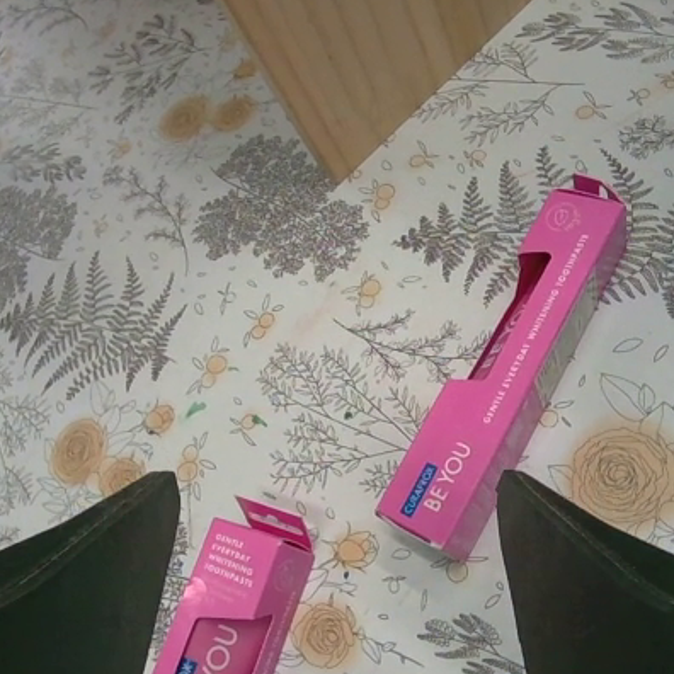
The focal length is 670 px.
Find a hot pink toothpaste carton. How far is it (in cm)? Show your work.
Pixel: (474, 434)
Opposite edges: (419, 537), (610, 191)
Span in the image = √((610 − 419)² + (537 − 191)²) = 395 px
True span ≈ 16.3 cm
Depth = focal length × true span / span in the image = 670 × 16.3 / 395 = 27.6 cm
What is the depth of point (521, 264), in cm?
28.4
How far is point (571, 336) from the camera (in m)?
0.277
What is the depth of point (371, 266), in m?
0.352
